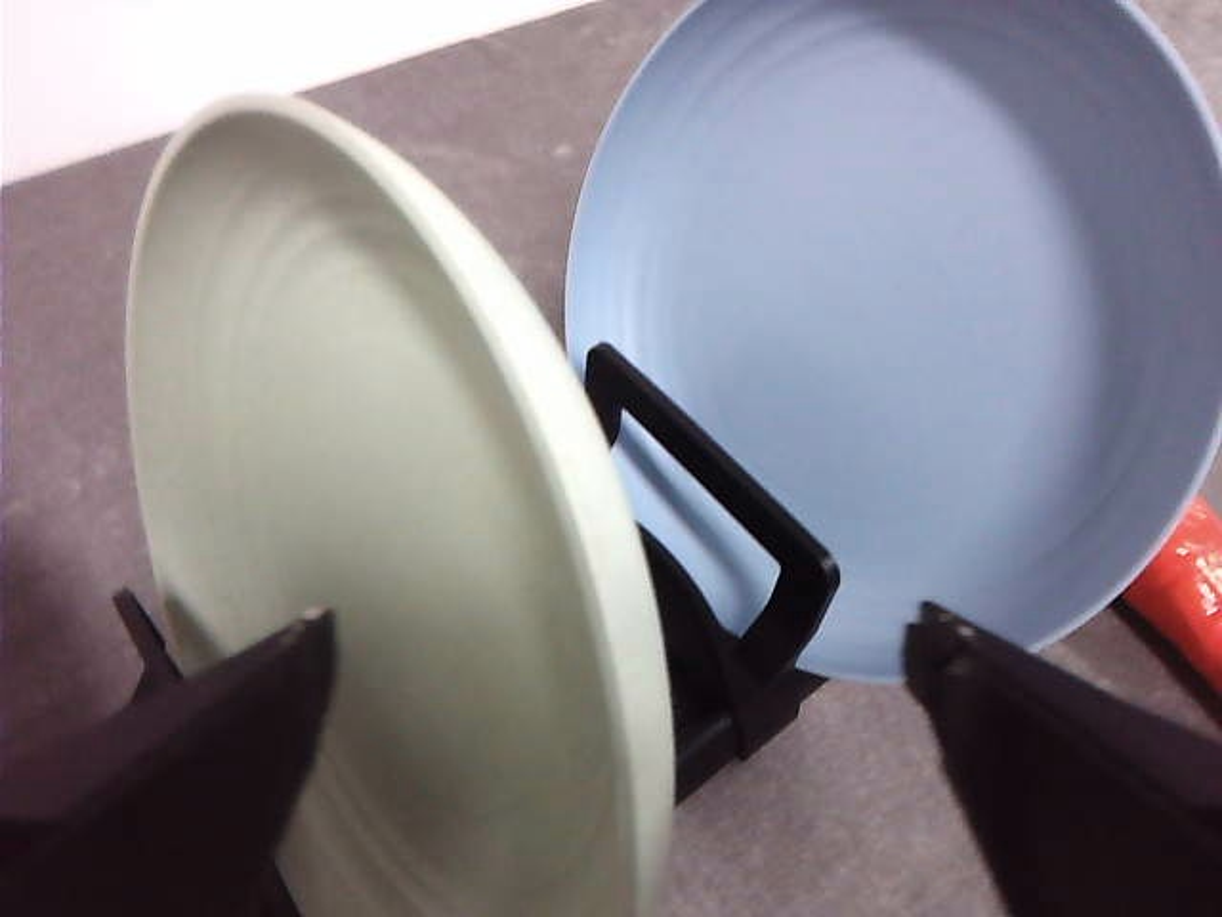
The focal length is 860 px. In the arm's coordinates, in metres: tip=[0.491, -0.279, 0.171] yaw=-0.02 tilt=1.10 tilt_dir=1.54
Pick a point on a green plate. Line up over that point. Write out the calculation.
Green plate: at (363, 556)
Where the gripper would land: (624, 635)
Error right in the image ~ -0.059 m
Error up in the image ~ 0.047 m
Image right, in the arm's axes = (cos(yaw), sin(yaw)) = (cos(-0.02), sin(-0.02)) = (1.000, -0.020)
Image up, in the arm's axes = (-sin(yaw), cos(yaw)) = (0.020, 1.000)
Move = error right * image right + error up * image up = -0.059 * (1.000, -0.020) + 0.047 * (0.020, 1.000) = (-0.058, 0.048) m
New position = tip + move = (0.491, -0.279) + (-0.058, 0.048) = (0.433, -0.231) m
Length of the move = sqrt((-0.058)**2 + 0.048**2) = 0.075 m
Already lined up (within 0.02 m)? 0.075 >= 0.02, so no
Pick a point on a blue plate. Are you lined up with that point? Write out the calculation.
Blue plate: at (900, 325)
Where the gripper would land: (624, 635)
Error right in the image ~ 0.077 m
Error up in the image ~ 0.121 m
Image right, in the arm's axes = (cos(yaw), sin(yaw)) = (cos(-0.02), sin(-0.02)) = (1.000, -0.020)
Image up, in the arm's axes = (-sin(yaw), cos(yaw)) = (0.020, 1.000)
Move = error right * image right + error up * image up = 0.077 * (1.000, -0.020) + 0.121 * (0.020, 1.000) = (0.079, 0.119) m
New position = tip + move = (0.491, -0.279) + (0.079, 0.119) = (0.570, -0.160) m
Length of the move = sqrt(0.079**2 + 0.119**2) = 0.143 m
Lined up (within 0.02 m)? 0.143 >= 0.02, so no
